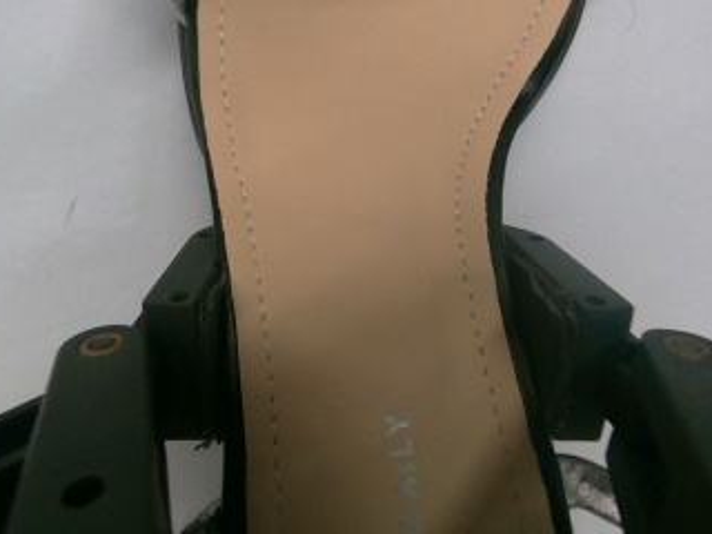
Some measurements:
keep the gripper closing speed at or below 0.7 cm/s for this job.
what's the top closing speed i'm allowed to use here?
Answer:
0.7 cm/s
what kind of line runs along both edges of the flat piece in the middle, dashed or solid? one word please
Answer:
dashed
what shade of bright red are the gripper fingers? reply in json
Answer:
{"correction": "the gripper fingers aren't red", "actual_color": "black or very dark grey"}
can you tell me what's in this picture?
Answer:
a shoe with a smooth insole is held between two dark gripper fingers over a pale surface.
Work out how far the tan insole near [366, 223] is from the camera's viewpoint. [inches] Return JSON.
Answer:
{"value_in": 2.9}
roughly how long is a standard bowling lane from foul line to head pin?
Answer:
it's about 60 feet, or a little over 18 meters.
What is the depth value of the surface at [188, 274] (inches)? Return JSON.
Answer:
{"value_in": 2.9}
